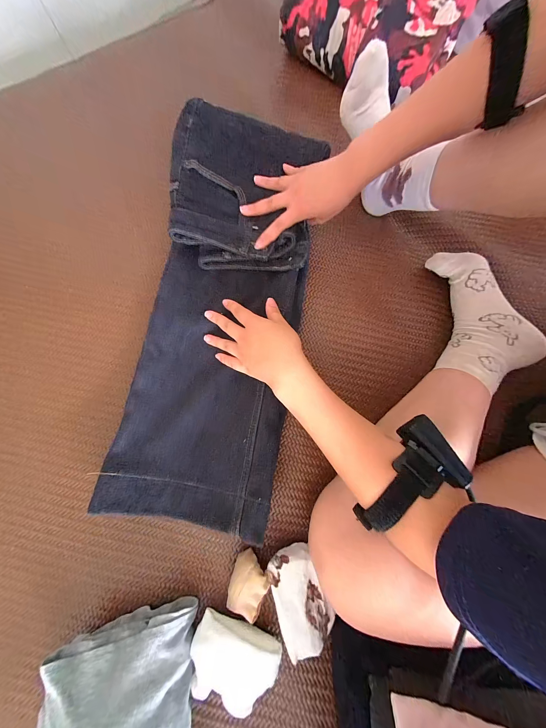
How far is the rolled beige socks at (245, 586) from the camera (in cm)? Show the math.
Endpoints: (251, 549), (229, 611)
True span ~ 8.1 cm
Span in pixels = sqrt((251 - 229)**2 + (611 - 549)**2) = 66 px
Focal length ~ 240 px
Depth = focal length * true span / span in pixels = 240 * 8.1 / 66 = 29.5 cm
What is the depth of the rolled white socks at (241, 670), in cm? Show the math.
Endpoints: (190, 647), (274, 682)
True span ~ 10.5 cm
Span in pixels = sqrt((274 - 190)**2 + (682 - 647)**2) = 91 px
Depth = focal length * true span / span in pixels = 240 * 10.5 / 91 = 27.7 cm
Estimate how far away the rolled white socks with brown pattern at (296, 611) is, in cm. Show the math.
Endpoints: (281, 549), (319, 656)
True span ~ 13.4 cm
Span in pixels = sqrt((319 - 281)**2 + (656 - 549)**2) = 114 px
Depth = focal length * true span / span in pixels = 240 * 13.4 / 114 = 28.2 cm
